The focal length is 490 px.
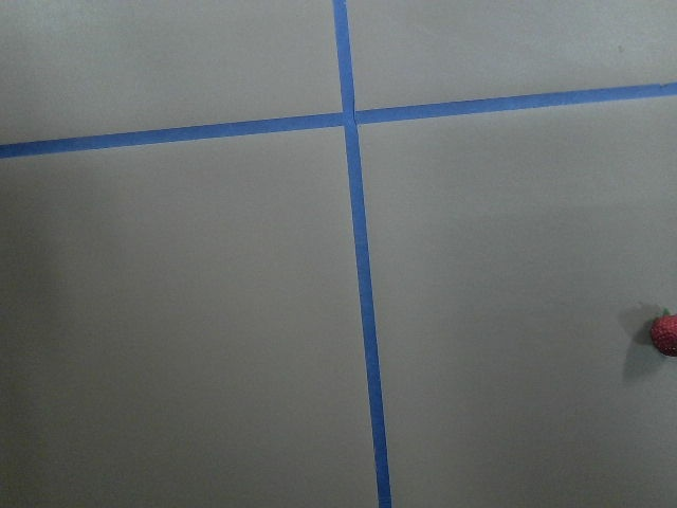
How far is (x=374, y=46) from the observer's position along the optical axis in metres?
0.360

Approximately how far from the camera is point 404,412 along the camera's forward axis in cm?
37.3

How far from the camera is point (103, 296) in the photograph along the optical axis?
368mm

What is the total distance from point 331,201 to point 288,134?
0.058m

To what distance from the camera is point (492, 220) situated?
36.6cm

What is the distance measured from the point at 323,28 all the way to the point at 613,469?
398 mm

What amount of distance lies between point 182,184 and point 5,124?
13.8 cm

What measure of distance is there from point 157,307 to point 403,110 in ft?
0.769

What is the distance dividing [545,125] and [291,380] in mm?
268

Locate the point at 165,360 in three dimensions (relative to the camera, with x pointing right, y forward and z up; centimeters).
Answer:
(-13.1, 37.0, -7.8)

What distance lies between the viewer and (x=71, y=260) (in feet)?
1.202

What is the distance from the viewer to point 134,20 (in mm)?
359

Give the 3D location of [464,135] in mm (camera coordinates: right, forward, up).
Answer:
(93, 363, 89)

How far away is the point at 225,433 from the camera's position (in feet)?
1.225

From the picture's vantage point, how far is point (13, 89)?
0.360 m

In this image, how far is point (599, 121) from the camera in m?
0.363

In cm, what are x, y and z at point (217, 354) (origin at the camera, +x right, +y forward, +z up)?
(-9.2, 37.0, -7.3)

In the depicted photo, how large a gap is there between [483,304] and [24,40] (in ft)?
1.284
